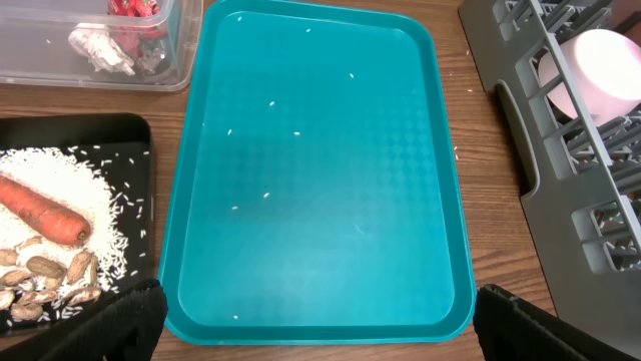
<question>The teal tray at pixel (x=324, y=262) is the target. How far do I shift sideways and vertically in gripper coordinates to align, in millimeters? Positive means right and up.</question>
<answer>3, -143</answer>
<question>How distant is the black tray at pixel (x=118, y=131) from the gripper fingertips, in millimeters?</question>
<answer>319</answer>
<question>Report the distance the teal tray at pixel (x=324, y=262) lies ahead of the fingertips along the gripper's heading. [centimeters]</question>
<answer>18.5</answer>
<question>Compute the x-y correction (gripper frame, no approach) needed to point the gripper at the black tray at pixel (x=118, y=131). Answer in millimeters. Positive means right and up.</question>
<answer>-205, -27</answer>
